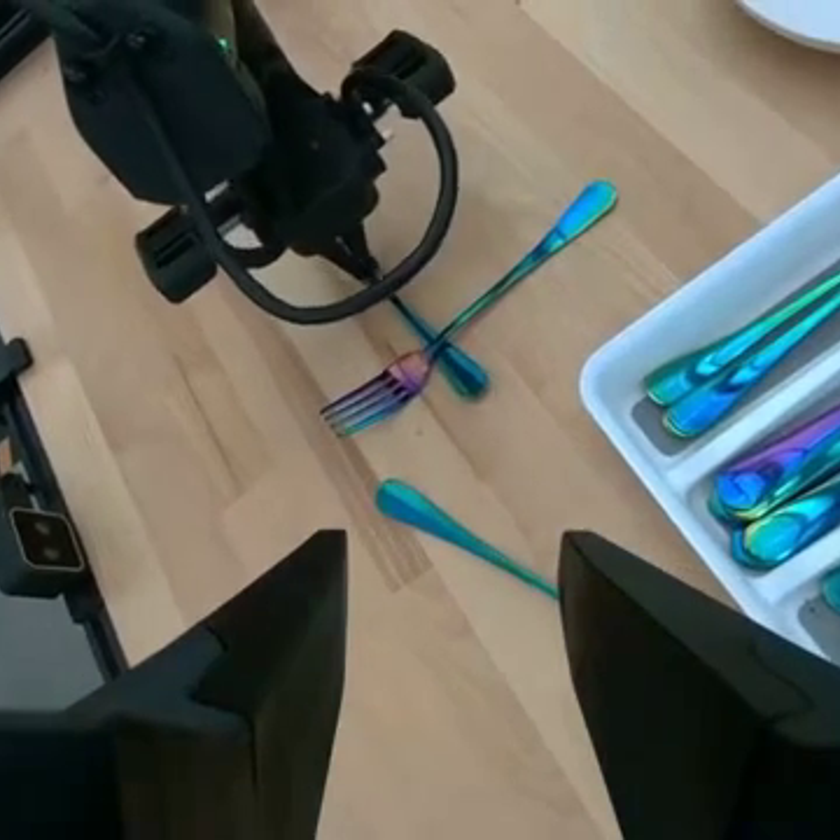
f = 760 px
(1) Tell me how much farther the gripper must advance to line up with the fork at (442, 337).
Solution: Approx. 12.5 in.
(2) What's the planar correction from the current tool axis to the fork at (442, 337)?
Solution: 0.8 in to the right and 1.8 in down.
